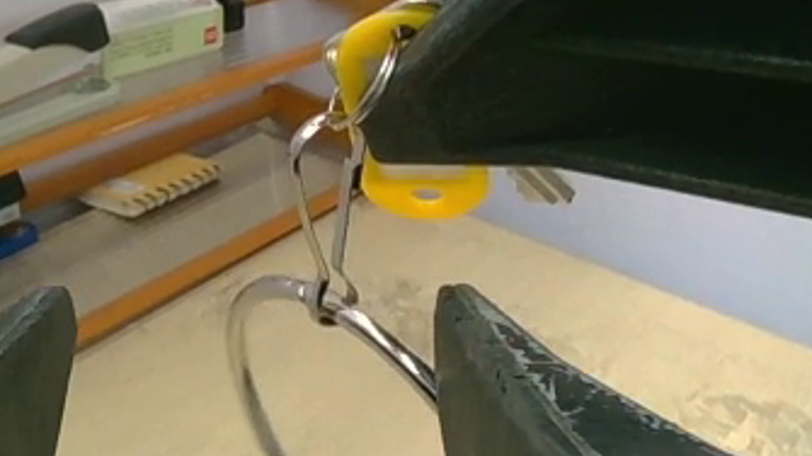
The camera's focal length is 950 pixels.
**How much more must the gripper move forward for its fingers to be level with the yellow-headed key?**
18 millimeters

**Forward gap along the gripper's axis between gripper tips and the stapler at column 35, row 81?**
321 millimeters

